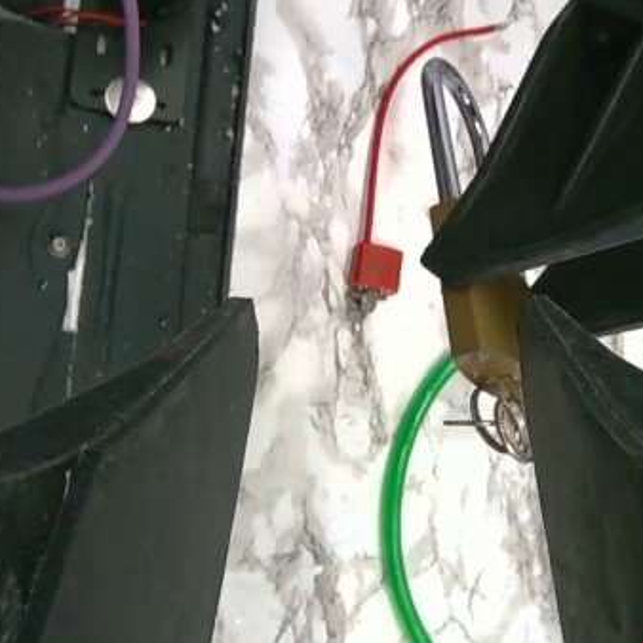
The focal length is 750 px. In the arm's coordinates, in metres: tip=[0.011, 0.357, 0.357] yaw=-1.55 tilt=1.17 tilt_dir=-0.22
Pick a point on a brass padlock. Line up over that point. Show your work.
Brass padlock: at (482, 312)
Where the gripper would land: (122, 368)
Error right in the picture ≈ 0.039 m
Error up in the picture ≈ 0.004 m
Picture right, in the arm's axes = (cos(yaw), sin(yaw)) = (cos(-1.55), sin(-1.55)) = (0.021, -1.000)
Picture up, in the arm's axes = (-sin(yaw), cos(yaw)) = (1.000, 0.021)
Move = error right * picture right + error up * picture up = 0.039 * (0.021, -1.000) + 0.004 * (1.000, 0.021) = (0.005, -0.039) m
Goal = tip + move = (0.011, 0.357) + (0.005, -0.039) = (0.016, 0.318) m
Distance to move = sqrt(0.005^2 + (-0.039)^2) = 0.039 m
Lined up before moving (within 0.02 m)? 0.039 >= 0.02, so no
